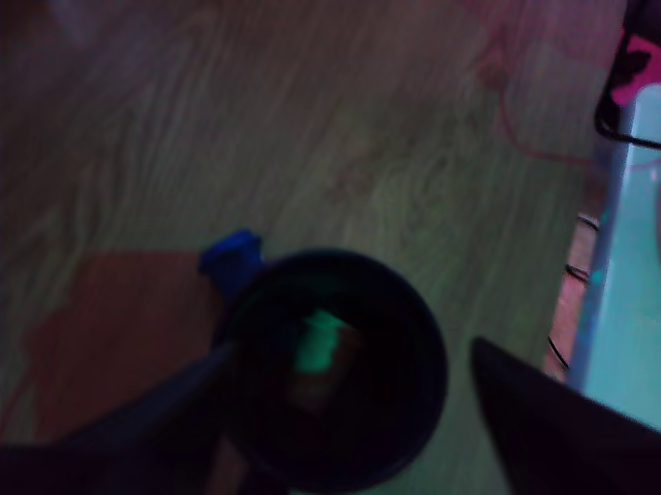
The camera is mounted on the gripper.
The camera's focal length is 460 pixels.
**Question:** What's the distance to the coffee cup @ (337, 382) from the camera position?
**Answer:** roughly 223 mm

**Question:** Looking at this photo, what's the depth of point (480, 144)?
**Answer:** roughly 314 mm

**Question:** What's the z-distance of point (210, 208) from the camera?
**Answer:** roughly 272 mm

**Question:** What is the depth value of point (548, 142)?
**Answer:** roughly 322 mm

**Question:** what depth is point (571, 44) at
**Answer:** roughly 358 mm

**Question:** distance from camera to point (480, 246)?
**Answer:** roughly 287 mm

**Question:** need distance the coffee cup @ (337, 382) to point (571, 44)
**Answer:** roughly 316 mm

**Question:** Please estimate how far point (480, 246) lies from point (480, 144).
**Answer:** roughly 75 mm

